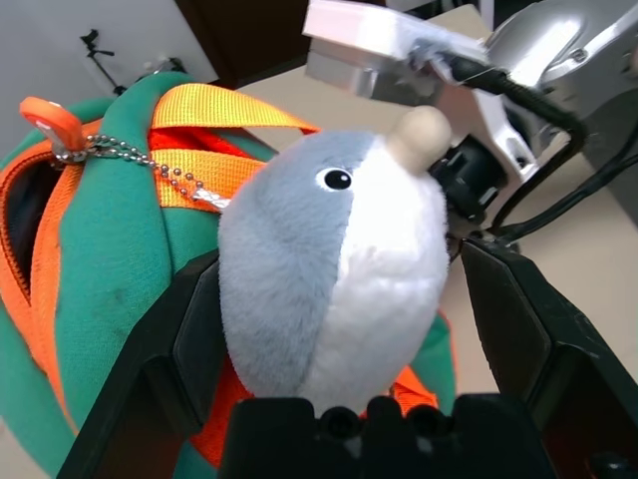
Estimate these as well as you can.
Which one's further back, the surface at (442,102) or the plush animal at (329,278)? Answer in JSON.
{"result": "surface at (442,102)"}
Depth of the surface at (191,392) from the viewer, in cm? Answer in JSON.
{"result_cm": 8.2}
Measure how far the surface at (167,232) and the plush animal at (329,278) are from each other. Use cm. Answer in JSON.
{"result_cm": 6.0}
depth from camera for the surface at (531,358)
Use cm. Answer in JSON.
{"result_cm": 8.0}
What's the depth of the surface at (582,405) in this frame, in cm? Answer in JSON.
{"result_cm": 7.1}
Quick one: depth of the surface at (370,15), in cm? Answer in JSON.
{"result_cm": 12.4}
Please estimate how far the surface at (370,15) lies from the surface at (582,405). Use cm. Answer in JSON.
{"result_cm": 11.9}
